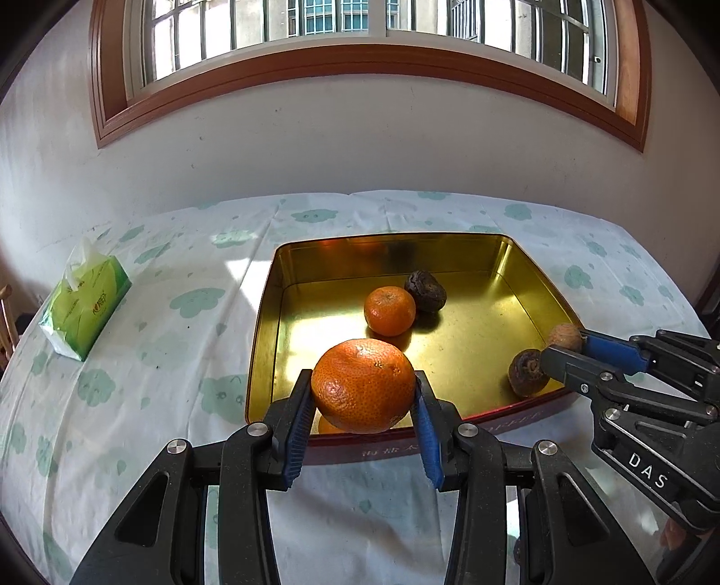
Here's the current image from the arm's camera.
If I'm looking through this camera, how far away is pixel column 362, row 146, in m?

0.502 meters

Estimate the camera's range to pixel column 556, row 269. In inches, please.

11.8 inches

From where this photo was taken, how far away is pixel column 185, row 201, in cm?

56.4 centimeters

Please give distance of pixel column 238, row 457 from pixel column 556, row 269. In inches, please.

15.2 inches

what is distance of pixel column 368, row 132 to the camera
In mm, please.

481 millimeters

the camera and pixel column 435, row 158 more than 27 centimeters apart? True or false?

true

